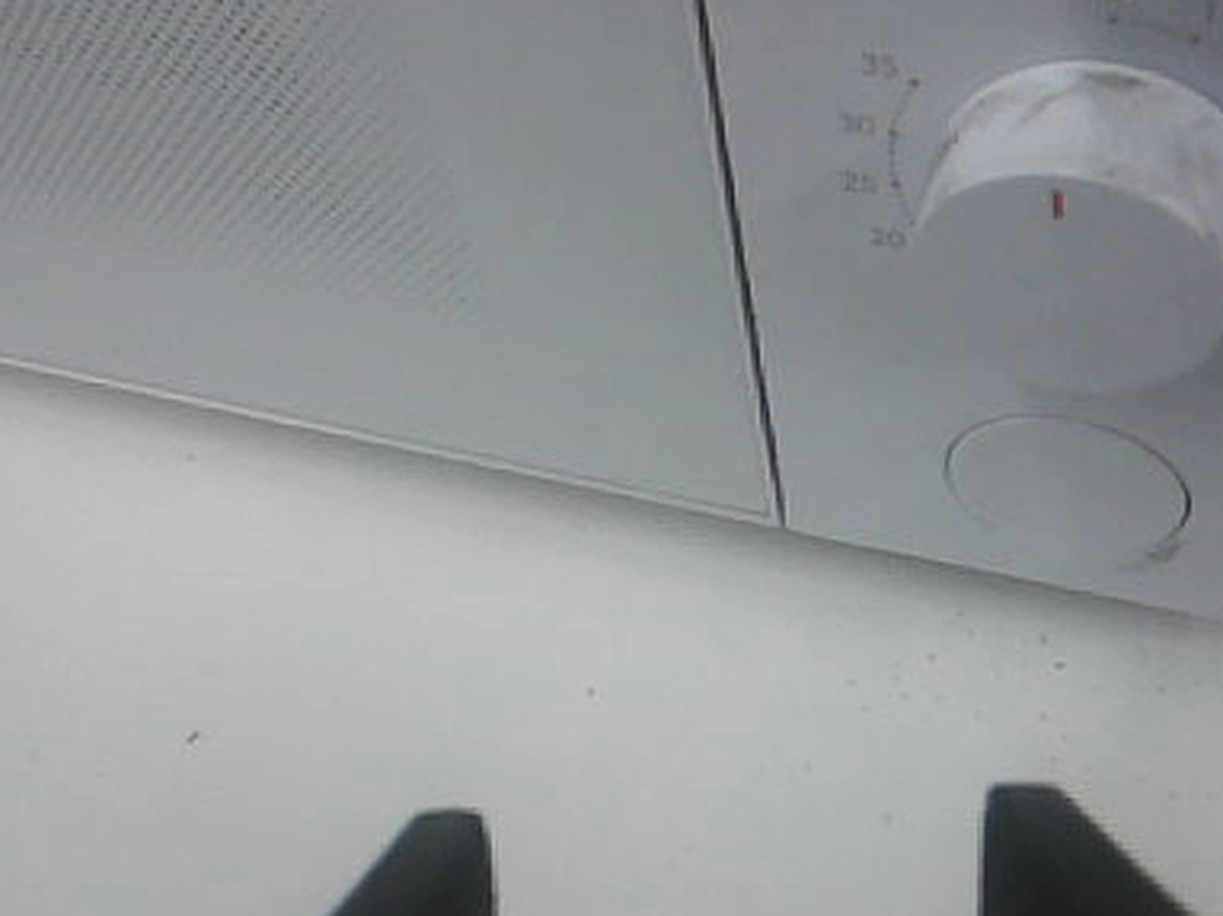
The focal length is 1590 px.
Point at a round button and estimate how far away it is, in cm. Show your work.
Pixel: (1061, 493)
Edges: (945, 458), (1181, 529)
Size in the image = sqrt((1181 - 945)**2 + (529 - 458)**2) = 246 px
Physical size ~ 3.5 cm
Depth = focal length * physical size / size in the image = 1590 * 3.5 / 246 = 22.6 cm
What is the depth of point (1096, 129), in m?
0.162
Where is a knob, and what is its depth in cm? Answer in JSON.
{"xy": [1093, 218], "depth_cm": 16.3}
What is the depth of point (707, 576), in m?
0.283
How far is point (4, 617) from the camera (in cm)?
29.4
